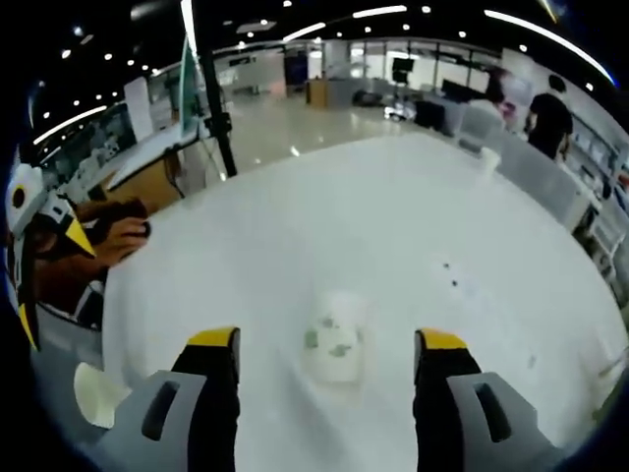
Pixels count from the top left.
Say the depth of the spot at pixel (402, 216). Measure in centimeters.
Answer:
It's 36.5 cm away.
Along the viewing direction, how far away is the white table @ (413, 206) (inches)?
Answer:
That's 15.2 in.
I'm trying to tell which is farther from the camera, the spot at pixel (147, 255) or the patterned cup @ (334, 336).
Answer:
That's the spot at pixel (147, 255).
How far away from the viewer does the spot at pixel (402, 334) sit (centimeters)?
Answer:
21.9 cm or so.
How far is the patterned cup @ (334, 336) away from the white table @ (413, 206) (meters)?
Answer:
approx 0.313 m
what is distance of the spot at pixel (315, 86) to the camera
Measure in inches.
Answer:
It's roughly 148.8 in from the lens.
